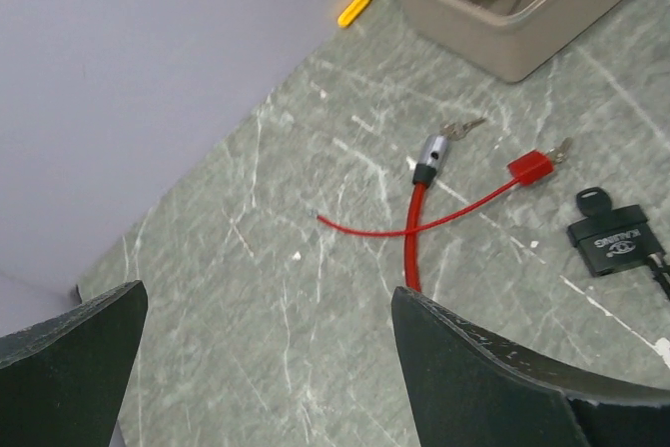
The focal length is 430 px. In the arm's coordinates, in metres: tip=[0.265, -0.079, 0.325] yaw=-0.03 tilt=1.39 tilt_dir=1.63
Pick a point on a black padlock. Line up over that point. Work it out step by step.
Black padlock: at (614, 240)
Spot straight below the gripper: (433, 403)
Gap right in the picture ≈ 0.173 m
Gap up in the picture ≈ 0.117 m
Picture right, in the arm's axes = (cos(yaw), sin(yaw)) = (cos(-0.03), sin(-0.03)) = (1.000, -0.030)
Picture up, in the arm's axes = (-sin(yaw), cos(yaw)) = (0.030, 1.000)
Move = gap right * picture right + gap up * picture up = 0.173 * (1.000, -0.030) + 0.117 * (0.030, 1.000) = (0.177, 0.112) m
New position = tip + move = (0.265, -0.079) + (0.177, 0.112) = (0.442, 0.033) m
Length of the move = sqrt(0.177^2 + 0.112^2) = 0.209 m
Lined up to begin with (within 0.02 m)? 0.209 >= 0.02, so no
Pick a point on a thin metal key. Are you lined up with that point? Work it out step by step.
Thin metal key: at (455, 130)
Spot straight below the gripper: (433, 403)
Gap right in the picture ≈ 0.071 m
Gap up in the picture ≈ 0.292 m
Picture right, in the arm's axes = (cos(yaw), sin(yaw)) = (cos(-0.03), sin(-0.03)) = (1.000, -0.030)
Picture up, in the arm's axes = (-sin(yaw), cos(yaw)) = (0.030, 1.000)
Move = gap right * picture right + gap up * picture up = 0.071 * (1.000, -0.030) + 0.292 * (0.030, 1.000) = (0.080, 0.290) m
New position = tip + move = (0.265, -0.079) + (0.080, 0.290) = (0.345, 0.211) m
Length of the move = sqrt(0.080^2 + 0.290^2) = 0.301 m
Lined up (within 0.02 m)? 0.301 >= 0.02, so no
